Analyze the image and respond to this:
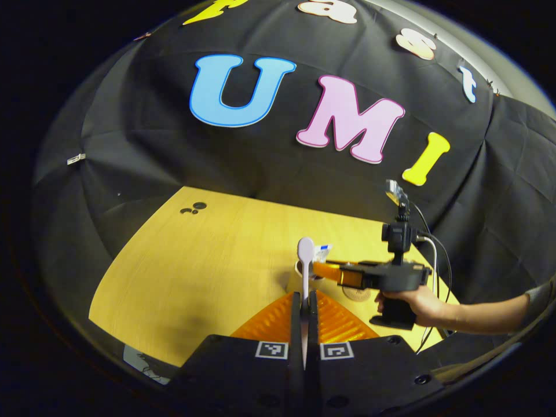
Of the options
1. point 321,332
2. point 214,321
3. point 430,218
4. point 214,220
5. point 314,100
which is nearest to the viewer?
point 321,332

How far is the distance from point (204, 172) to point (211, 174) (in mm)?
30

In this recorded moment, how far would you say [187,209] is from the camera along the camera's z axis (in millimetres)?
639

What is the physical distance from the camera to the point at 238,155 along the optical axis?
63.9cm

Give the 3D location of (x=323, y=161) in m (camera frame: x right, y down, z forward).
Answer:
(0.160, -0.193, 0.639)

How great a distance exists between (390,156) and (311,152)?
1.043 ft

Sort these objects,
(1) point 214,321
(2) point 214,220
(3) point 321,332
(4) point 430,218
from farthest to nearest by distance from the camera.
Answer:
1. (4) point 430,218
2. (2) point 214,220
3. (1) point 214,321
4. (3) point 321,332

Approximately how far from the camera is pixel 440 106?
16.95 inches

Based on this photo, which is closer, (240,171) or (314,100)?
(314,100)

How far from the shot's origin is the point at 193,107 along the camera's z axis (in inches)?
18.99

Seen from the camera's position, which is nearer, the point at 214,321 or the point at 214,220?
the point at 214,321

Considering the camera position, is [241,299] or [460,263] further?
[460,263]

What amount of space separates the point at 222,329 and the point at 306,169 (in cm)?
61.6

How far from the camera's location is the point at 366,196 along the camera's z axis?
72.6 centimetres

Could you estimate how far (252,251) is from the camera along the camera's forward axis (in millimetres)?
526

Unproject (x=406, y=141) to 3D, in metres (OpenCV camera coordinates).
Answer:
(0.490, -0.311, 0.560)

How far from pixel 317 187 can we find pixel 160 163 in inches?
25.36

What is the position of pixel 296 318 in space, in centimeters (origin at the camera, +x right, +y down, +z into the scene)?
(0.9, 7.4, 9.2)

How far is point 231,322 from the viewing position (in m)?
0.313

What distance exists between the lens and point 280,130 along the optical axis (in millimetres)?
573

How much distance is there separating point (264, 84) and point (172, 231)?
23.19 inches

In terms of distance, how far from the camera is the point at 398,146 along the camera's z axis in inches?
22.75

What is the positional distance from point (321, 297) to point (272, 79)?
62.8 cm
